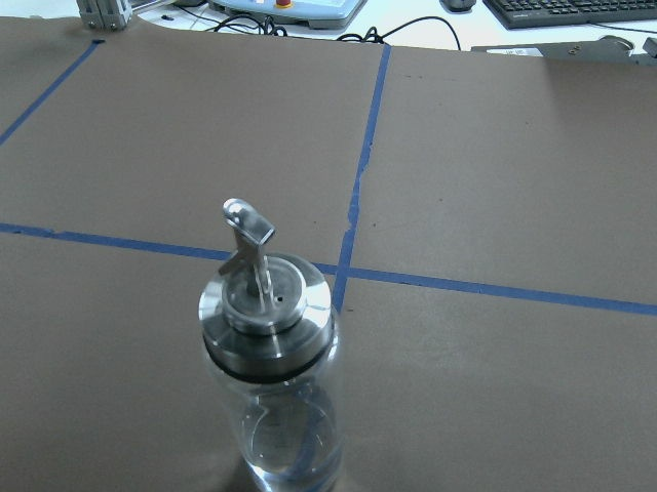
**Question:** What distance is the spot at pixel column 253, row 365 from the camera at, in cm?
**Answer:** 17.3

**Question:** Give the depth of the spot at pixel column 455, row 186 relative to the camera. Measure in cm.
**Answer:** 47.2

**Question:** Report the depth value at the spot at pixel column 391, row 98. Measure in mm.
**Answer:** 573

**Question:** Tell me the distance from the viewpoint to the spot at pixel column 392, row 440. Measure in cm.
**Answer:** 31.1

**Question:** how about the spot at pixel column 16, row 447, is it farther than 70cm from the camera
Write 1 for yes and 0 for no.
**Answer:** 0

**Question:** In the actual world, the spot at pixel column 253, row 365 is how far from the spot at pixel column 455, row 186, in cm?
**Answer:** 35.1

